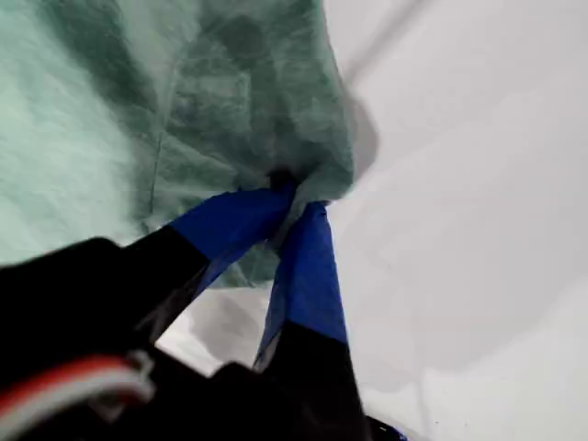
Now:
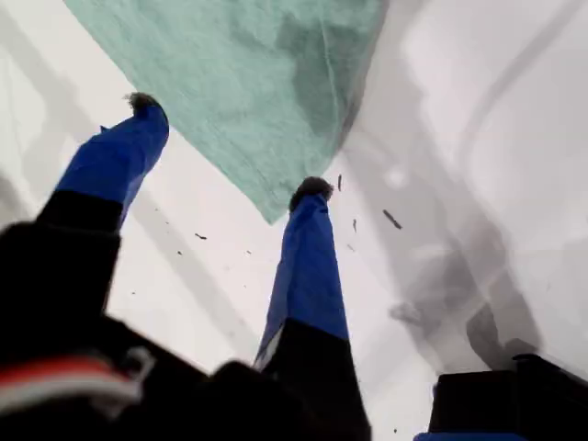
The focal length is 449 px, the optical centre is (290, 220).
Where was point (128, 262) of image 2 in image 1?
out of view
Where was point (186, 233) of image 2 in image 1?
out of view
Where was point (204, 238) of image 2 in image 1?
out of view
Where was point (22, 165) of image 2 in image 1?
out of view
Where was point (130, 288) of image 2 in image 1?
out of view
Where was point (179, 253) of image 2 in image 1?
out of view
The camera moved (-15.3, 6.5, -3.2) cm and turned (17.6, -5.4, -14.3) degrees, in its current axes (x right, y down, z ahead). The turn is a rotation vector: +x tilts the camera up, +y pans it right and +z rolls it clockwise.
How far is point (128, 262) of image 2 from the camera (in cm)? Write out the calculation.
In image 1: out of view, so can't triangulate
Depth ≈ 39.5 cm
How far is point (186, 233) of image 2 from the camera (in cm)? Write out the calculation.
In image 1: out of view, so can't triangulate
Depth ≈ 35.6 cm
